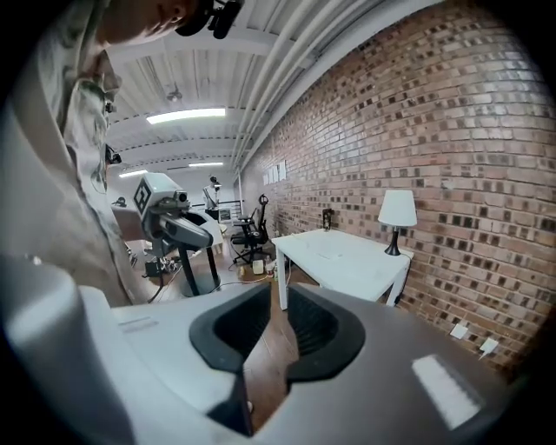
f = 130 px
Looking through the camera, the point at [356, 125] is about 0.8 m away.
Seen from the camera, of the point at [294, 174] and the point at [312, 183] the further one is the point at [294, 174].
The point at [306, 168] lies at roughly 1.4 m from the camera.
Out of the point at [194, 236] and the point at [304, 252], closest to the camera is the point at [194, 236].
